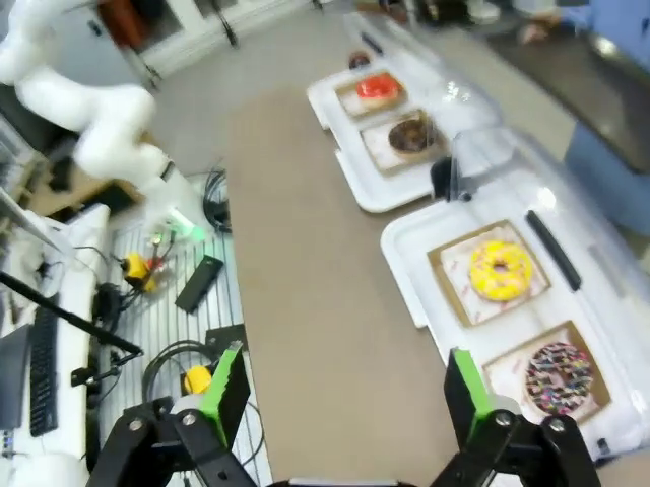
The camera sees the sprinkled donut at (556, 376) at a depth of 14.8in.
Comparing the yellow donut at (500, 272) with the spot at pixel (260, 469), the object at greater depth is the spot at pixel (260, 469).
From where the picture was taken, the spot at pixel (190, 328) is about 31.5in away.
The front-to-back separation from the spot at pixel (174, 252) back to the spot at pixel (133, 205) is 55.8in.
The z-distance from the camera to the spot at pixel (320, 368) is 20.4in.
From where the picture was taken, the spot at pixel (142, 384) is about 28.5in away.
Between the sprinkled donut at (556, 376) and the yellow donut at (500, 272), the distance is 6.5in.
